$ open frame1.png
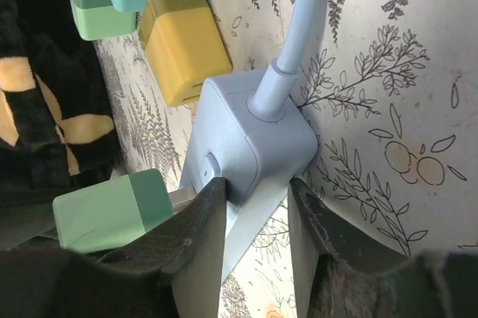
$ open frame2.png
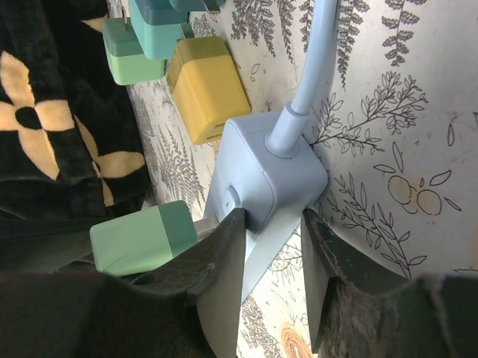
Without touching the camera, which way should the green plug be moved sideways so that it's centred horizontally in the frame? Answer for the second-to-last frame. right
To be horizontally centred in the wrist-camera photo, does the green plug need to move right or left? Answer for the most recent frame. right
